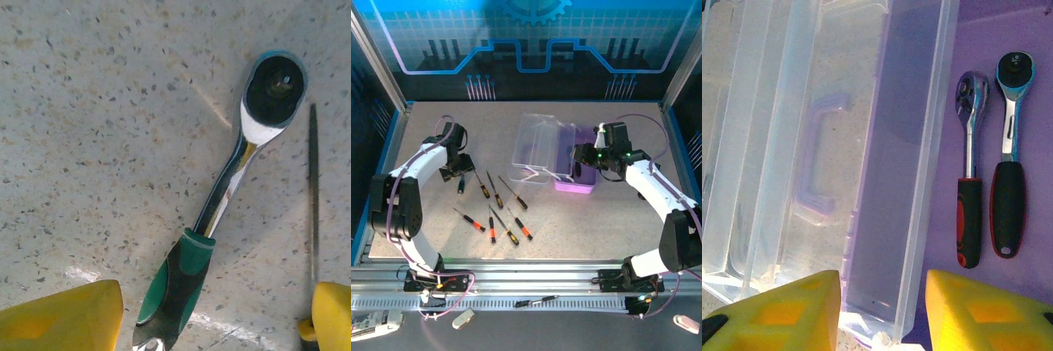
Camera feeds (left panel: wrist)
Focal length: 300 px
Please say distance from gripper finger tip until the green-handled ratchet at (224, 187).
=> ~6.0 cm
